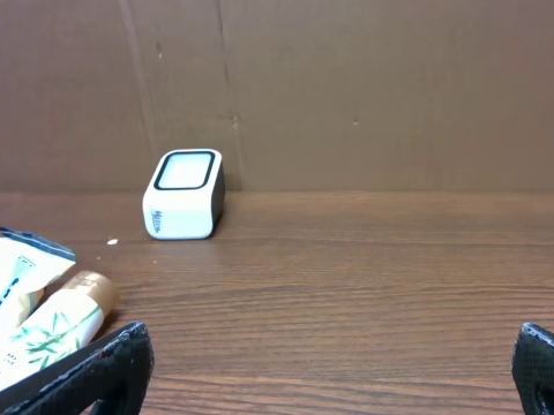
The forward distance from the fingertips along the tool axis to the small white bottle @ (60,327) is 164 millimetres.
Relative to the jaws, the side-to-side position of the small white bottle @ (60,327) is 225 millimetres left.
Distance from the claw tips to the white barcode scanner @ (186,190) is estimated at 446 millimetres.
